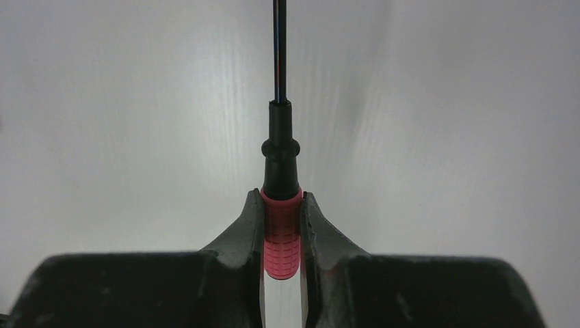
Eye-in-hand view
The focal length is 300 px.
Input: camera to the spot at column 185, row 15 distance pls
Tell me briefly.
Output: I'd estimate 21.3cm.
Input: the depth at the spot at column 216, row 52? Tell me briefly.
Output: I'd estimate 22.3cm.
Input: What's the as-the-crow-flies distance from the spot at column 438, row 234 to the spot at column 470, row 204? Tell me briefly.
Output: Roughly 3.8cm in a straight line.
